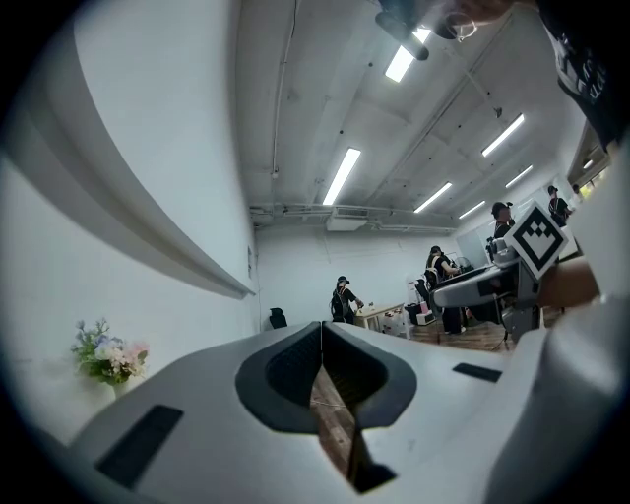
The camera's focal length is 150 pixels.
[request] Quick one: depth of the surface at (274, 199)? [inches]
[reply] 111 in.
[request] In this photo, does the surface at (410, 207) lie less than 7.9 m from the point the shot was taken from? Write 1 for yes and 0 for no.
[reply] 1
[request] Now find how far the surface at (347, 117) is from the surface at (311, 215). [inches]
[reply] 85 in.
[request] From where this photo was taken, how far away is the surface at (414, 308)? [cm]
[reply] 331 cm.
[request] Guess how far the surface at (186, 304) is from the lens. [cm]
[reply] 70 cm.
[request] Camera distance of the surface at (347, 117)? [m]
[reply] 1.80 m.
